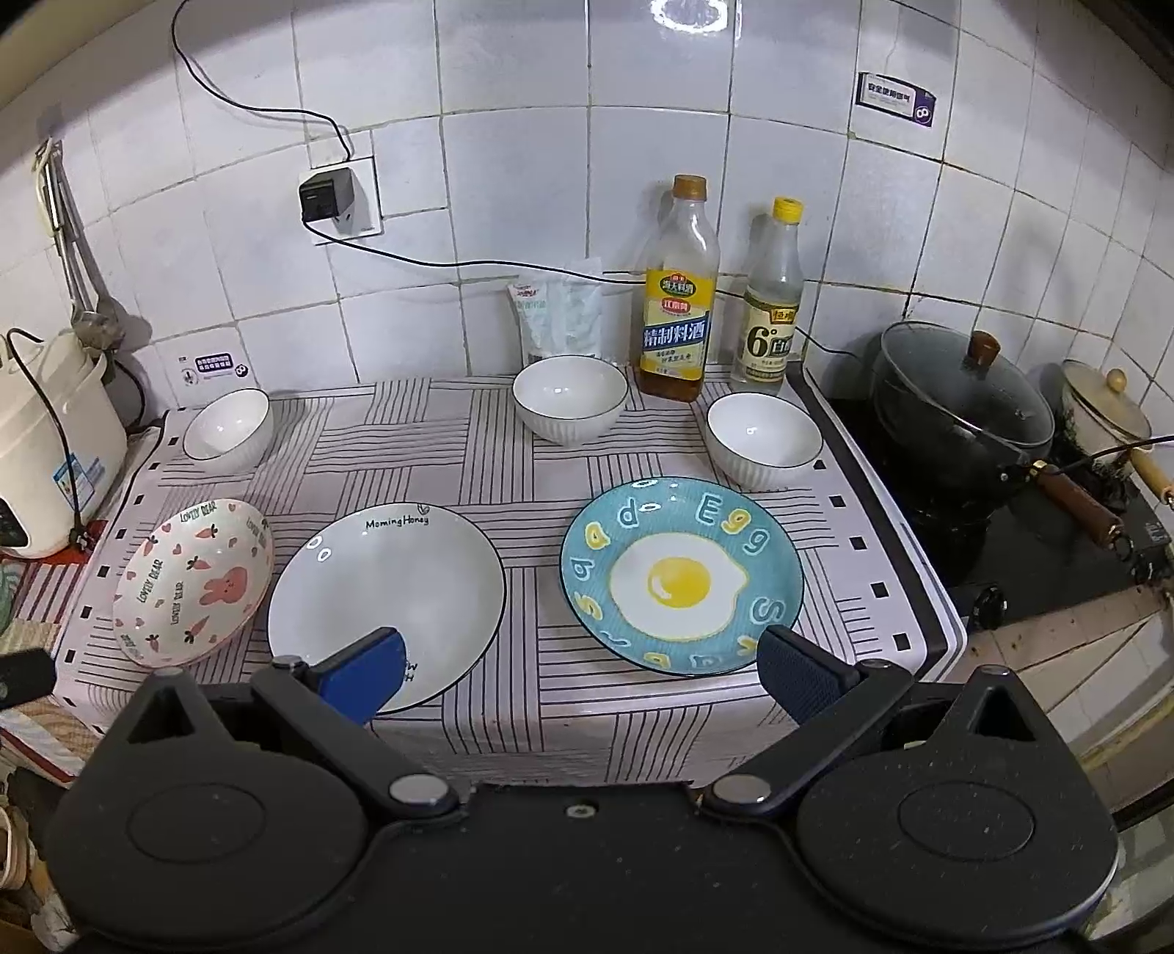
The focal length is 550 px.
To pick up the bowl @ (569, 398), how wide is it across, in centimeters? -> About 11.7 centimeters.
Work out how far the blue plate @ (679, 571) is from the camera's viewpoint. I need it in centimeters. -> About 46.5 centimeters.
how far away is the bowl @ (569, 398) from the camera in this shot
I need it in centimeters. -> About 60.6 centimeters.
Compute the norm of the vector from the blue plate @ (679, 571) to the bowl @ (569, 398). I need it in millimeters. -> About 247 millimeters.
